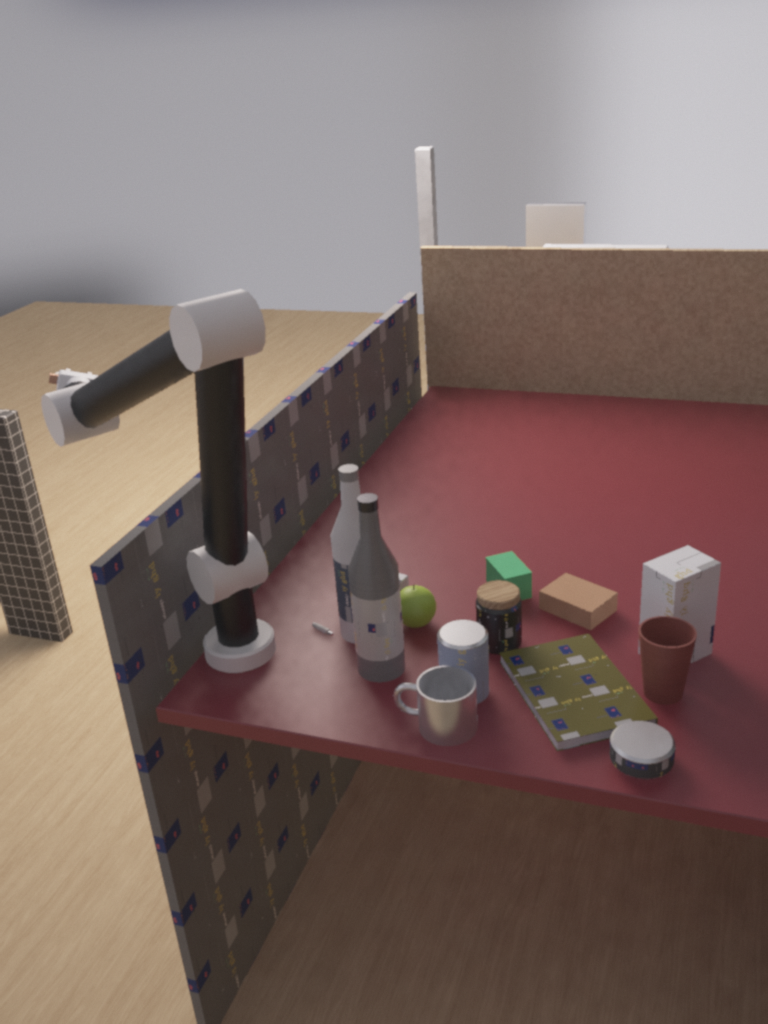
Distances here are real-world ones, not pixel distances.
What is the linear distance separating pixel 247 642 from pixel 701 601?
706 mm

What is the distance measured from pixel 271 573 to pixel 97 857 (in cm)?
95.8

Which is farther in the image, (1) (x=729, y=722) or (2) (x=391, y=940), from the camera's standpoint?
(2) (x=391, y=940)

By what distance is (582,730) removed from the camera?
1.39 metres

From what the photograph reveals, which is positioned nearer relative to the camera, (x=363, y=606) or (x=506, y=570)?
(x=363, y=606)

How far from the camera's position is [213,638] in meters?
1.62

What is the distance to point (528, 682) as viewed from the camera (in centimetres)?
149.0

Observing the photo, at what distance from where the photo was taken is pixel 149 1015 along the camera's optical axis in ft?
6.41

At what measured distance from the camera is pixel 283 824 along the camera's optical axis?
212.6 cm

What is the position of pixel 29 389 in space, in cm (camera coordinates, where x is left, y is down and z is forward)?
(192.4, -66.5, 539.9)

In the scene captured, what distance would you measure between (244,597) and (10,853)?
124.5cm

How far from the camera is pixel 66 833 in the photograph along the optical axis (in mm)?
2411

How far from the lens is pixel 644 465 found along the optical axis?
2.17 metres

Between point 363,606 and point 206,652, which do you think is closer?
point 363,606

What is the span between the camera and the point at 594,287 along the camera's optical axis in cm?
244.2

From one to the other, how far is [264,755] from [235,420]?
879 mm

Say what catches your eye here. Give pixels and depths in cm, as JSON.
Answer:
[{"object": "cup", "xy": [665, 660], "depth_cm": 140.4}, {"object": "block", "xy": [510, 572], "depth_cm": 171.0}]

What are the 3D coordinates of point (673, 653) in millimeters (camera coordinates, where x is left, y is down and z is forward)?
(-406, 198, 1395)
